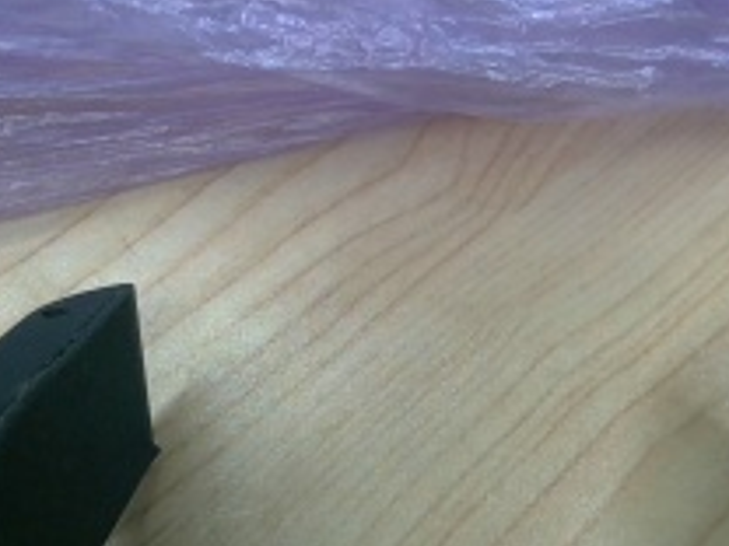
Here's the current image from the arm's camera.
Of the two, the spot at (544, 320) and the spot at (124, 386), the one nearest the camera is the spot at (124, 386).
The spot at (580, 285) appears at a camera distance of 11 cm.
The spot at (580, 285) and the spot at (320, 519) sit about 5 cm from each other.
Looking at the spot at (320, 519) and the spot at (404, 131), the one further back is the spot at (404, 131).
